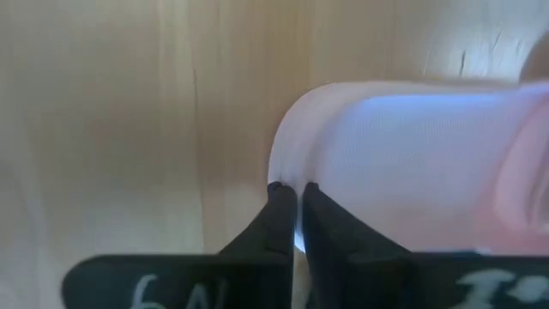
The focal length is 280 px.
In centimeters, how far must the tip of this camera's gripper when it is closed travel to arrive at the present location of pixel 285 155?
2.0

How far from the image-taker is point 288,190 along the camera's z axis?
0.098 m

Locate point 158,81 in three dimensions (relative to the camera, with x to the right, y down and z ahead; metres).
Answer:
(-0.037, -0.024, 0.091)

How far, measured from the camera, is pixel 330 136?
0.394 ft

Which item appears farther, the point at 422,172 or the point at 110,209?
the point at 422,172

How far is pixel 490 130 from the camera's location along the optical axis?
149mm

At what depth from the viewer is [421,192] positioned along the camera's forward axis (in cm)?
14.3

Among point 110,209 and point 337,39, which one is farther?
point 337,39

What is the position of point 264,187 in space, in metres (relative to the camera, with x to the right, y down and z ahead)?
(-0.003, 0.015, 0.122)

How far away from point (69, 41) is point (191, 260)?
7.8cm

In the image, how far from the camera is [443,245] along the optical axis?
154 mm

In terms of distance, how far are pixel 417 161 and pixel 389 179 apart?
0.060 feet

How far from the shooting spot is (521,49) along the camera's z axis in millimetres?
171

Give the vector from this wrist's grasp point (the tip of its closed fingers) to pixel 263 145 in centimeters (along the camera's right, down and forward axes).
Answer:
(-1.4, -2.2, 0.7)

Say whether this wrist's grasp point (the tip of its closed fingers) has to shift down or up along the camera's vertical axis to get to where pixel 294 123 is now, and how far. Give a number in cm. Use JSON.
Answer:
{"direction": "up", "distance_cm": 3.2}

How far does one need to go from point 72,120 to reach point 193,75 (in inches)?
1.54

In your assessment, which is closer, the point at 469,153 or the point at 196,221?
the point at 196,221

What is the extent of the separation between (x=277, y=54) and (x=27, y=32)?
0.248 ft

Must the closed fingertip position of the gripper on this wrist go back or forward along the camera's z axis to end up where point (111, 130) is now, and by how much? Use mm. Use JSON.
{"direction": "back", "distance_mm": 20}

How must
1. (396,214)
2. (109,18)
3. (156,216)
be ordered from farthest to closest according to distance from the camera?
(396,214)
(156,216)
(109,18)

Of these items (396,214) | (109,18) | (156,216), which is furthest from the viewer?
(396,214)

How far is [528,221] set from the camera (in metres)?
0.164

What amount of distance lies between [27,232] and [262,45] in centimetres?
10.0

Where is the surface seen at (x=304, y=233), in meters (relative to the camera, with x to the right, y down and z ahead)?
(0.011, 0.027, 0.095)

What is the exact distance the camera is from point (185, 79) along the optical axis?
0.095 metres

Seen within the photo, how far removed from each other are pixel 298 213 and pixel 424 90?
0.092m

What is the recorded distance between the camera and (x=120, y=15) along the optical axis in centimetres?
8.1
